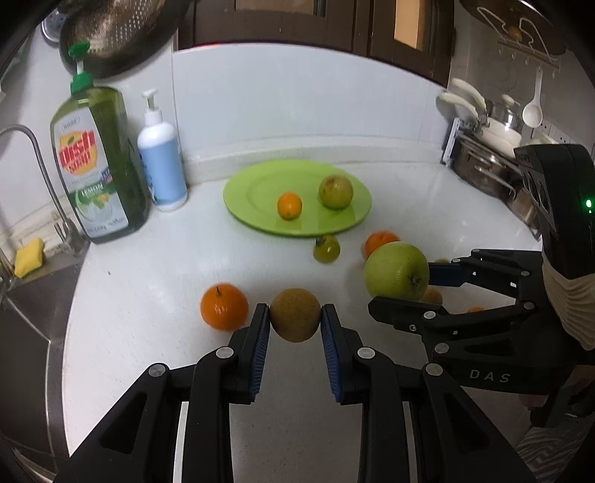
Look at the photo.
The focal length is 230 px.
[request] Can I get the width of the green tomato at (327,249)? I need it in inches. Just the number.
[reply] 1.1
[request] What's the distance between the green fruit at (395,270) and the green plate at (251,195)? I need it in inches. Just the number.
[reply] 10.0
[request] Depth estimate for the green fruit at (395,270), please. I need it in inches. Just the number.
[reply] 5.4
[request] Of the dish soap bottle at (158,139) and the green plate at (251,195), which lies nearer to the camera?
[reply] dish soap bottle
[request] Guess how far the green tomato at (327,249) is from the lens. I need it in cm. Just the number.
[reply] 23.6
